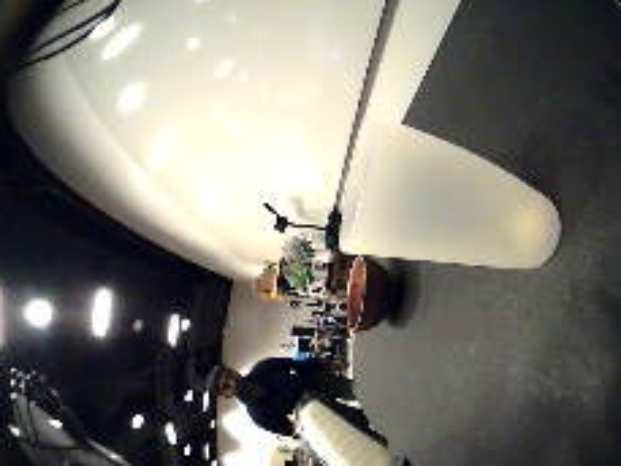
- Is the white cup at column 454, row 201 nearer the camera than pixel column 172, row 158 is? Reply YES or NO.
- YES
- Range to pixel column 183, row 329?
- In this image, the depth of pixel column 183, row 329 is roughly 4.20 m.
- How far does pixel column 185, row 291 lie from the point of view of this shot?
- The camera depth at pixel column 185, row 291 is 4.53 m.
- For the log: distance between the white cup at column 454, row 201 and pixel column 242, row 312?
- Measured in 3D, the distance from the white cup at column 454, row 201 to pixel column 242, row 312 is 6.56 m.
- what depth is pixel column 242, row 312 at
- Along the camera's viewing axis, pixel column 242, row 312 is 5.84 m out.
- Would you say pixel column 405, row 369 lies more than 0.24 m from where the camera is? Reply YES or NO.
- YES
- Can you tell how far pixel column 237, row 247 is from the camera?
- The distance between the lens and pixel column 237, row 247 is 2.59 m.
